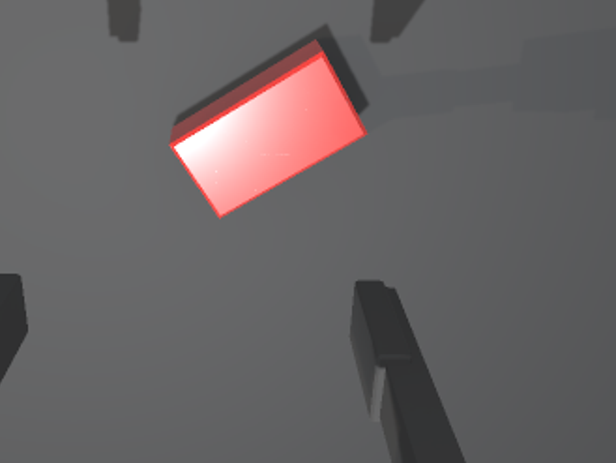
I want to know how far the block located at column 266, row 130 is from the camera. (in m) 0.23 meters
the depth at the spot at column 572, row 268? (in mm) 295 millimeters
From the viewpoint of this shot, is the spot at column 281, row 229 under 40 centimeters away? yes
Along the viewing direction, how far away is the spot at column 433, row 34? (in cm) 25 centimeters
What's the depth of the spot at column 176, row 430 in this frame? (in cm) 31 centimeters
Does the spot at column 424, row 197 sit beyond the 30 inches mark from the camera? no
